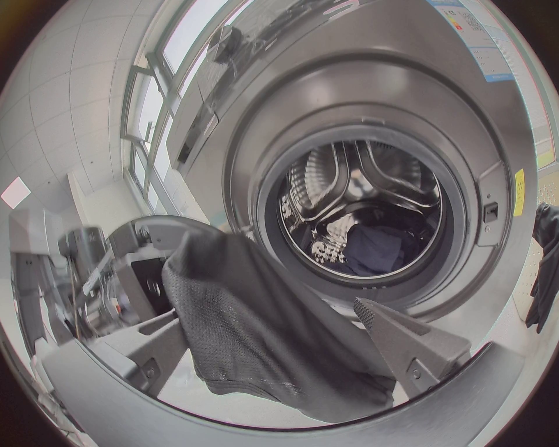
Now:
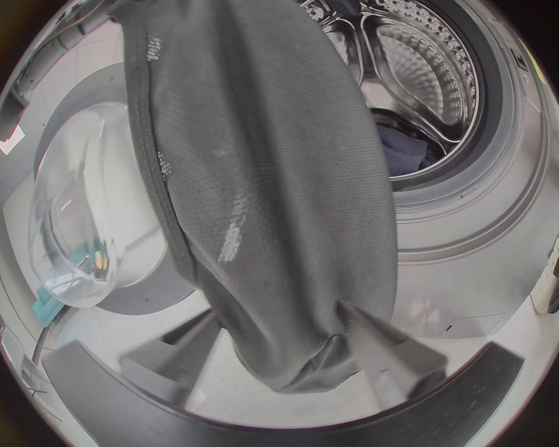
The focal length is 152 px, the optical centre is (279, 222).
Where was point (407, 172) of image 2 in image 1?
[383, 272]
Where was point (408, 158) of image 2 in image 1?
[384, 261]
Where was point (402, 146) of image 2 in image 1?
[382, 248]
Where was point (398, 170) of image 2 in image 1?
[378, 270]
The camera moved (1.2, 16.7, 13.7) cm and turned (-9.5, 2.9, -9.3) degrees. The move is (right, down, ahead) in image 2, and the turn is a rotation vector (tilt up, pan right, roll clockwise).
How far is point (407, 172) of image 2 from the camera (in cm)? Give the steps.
In image 1: (383, 272)
Lens distortion: too large to triangulate
Depth ~ 17.1 cm
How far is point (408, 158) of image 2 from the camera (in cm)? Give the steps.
In image 1: (384, 261)
Lens distortion: too large to triangulate
Depth ~ 17.0 cm
